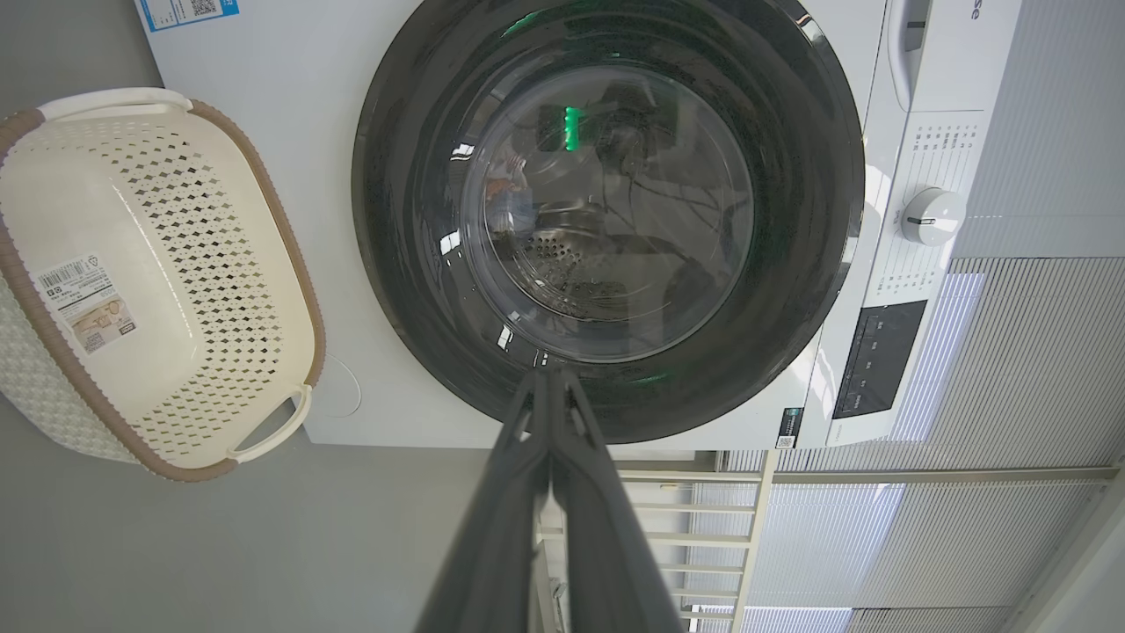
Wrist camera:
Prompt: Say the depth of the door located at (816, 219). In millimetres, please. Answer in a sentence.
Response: Measured from the camera, the door located at (816, 219) is 374 mm away.

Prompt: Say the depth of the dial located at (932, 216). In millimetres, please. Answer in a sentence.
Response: Measured from the camera, the dial located at (932, 216) is 368 mm away.

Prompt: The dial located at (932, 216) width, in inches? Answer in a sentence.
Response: Width-wise, the dial located at (932, 216) comes in at 1.9 in.

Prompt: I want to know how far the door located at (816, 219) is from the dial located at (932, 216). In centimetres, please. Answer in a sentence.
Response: The distance of the door located at (816, 219) from the dial located at (932, 216) is about 10.4 cm.

